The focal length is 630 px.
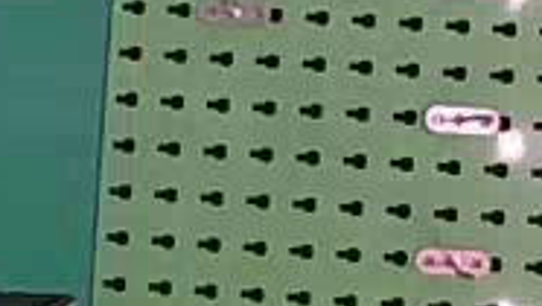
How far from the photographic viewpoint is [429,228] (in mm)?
641

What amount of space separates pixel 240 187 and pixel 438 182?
20.7 centimetres

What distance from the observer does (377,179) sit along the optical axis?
649 mm

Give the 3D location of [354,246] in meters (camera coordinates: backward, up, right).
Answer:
(-0.652, -0.097, 0.088)

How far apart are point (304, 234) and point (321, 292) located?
6.4 centimetres

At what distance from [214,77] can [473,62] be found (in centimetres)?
27.2

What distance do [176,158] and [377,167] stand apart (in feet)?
0.694

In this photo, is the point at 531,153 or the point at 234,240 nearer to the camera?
the point at 531,153

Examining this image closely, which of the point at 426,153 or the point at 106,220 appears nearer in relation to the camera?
the point at 426,153

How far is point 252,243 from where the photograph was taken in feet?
2.274

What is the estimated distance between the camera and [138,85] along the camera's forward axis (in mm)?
685

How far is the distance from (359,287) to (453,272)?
98 mm

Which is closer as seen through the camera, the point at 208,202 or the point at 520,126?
the point at 520,126

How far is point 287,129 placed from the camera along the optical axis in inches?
26.07

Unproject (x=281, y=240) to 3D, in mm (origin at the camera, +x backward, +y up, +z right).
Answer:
(-665, -91, 13)

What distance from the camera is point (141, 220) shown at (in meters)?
0.688

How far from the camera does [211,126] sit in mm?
674

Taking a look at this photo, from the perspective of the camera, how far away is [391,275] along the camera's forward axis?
0.648 m

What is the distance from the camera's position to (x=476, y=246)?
634 mm

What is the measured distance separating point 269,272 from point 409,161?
189 millimetres

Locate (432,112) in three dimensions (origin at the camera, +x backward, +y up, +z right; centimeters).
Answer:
(-63.9, 4.2, 16.9)
